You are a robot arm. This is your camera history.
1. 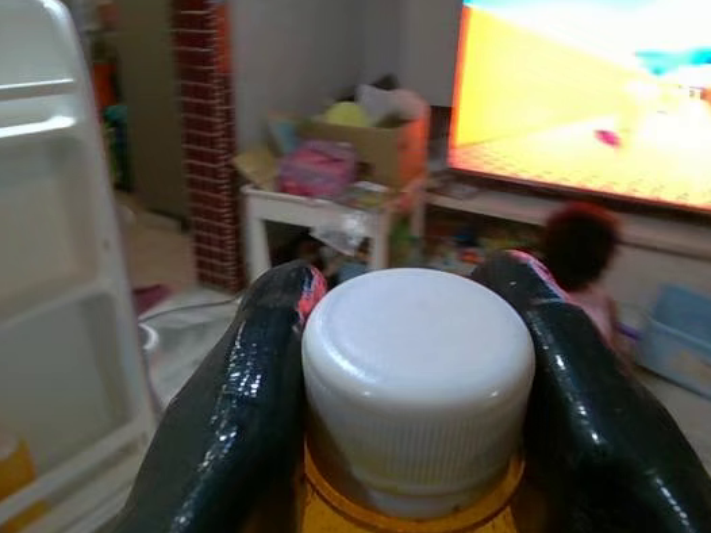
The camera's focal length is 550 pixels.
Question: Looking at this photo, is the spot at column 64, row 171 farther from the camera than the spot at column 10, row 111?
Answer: yes

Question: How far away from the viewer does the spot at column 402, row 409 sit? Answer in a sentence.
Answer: It's roughly 6.1 cm from the lens.

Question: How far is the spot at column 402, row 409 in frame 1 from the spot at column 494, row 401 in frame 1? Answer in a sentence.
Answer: It comes to 1.1 cm.

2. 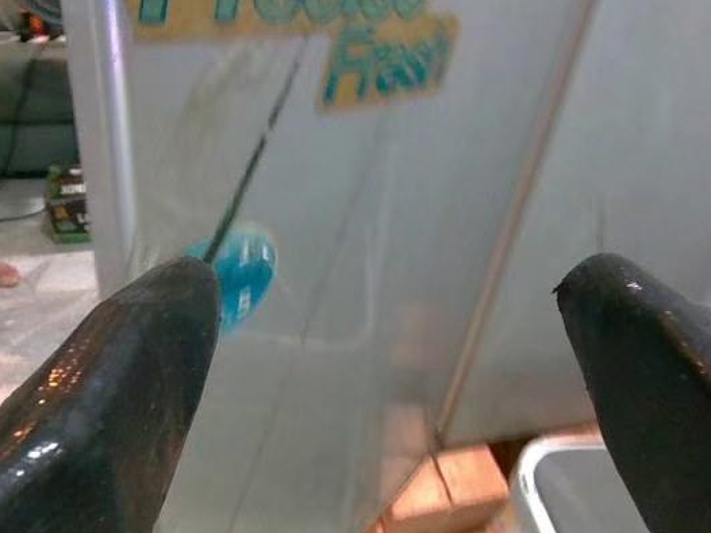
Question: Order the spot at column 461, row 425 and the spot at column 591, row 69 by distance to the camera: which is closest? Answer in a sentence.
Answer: The spot at column 591, row 69 sits closer.

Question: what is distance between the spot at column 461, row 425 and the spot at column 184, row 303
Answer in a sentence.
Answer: The distance is about 80.6 cm.

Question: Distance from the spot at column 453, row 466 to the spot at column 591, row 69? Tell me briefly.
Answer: Close to 60.2 cm.

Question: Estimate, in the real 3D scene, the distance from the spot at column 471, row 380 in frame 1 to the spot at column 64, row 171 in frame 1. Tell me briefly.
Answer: Close to 70.0 cm.

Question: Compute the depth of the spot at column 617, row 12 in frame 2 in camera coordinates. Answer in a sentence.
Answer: The depth is 52.3 cm.

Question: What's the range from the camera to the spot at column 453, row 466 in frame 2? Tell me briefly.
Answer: Looks like 86.3 cm.

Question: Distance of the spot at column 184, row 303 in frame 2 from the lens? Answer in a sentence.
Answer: It's about 8.1 cm away.

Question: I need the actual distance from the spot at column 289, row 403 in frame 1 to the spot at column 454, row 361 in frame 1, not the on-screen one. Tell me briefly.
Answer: roughly 2.0 cm

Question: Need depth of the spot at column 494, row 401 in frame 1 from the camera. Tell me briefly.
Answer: 6.3 cm, roughly.

